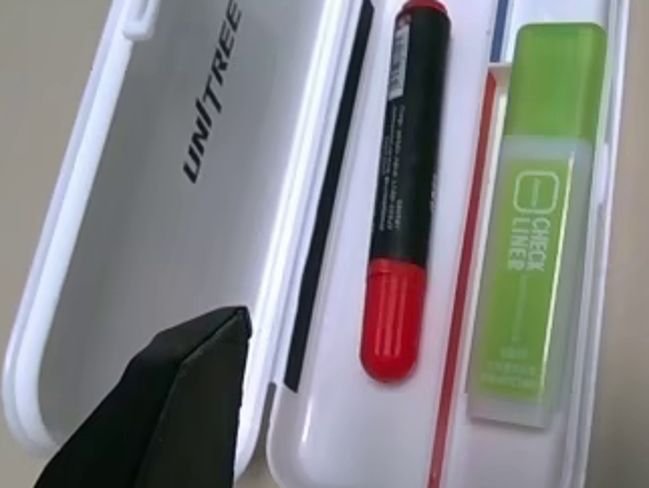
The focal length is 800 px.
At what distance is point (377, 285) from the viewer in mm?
228

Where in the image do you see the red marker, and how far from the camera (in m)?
[400, 188], 0.238 m

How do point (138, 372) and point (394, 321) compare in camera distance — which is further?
point (394, 321)

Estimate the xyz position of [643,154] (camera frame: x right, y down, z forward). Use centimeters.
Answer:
(9.4, -2.7, 22.8)

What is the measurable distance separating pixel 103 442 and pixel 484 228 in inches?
6.58

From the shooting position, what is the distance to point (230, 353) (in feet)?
0.37

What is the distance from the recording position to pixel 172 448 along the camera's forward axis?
0.09 metres

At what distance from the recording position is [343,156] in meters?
0.26

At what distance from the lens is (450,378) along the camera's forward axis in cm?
22.1

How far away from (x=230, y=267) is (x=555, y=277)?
88 mm

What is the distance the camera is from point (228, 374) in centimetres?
11.3

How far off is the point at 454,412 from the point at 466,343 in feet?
0.07

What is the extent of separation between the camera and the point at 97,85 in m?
0.17

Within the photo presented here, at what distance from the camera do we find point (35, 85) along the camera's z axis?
1.099 feet

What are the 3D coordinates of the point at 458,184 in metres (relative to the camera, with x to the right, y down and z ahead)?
(0.041, -0.018, 0.244)

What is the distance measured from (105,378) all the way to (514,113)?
12.9 cm

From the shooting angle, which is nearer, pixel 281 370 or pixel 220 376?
pixel 220 376

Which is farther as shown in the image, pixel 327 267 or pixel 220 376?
pixel 327 267
